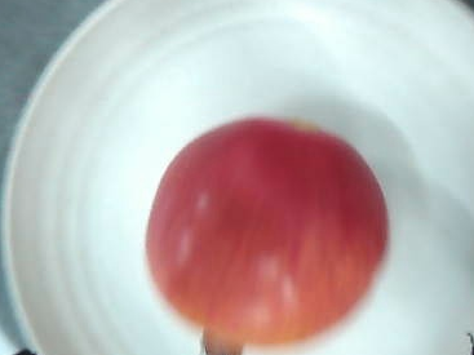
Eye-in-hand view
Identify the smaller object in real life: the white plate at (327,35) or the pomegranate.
The pomegranate.
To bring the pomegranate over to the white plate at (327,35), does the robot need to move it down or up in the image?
Up.
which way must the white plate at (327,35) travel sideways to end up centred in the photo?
Left.
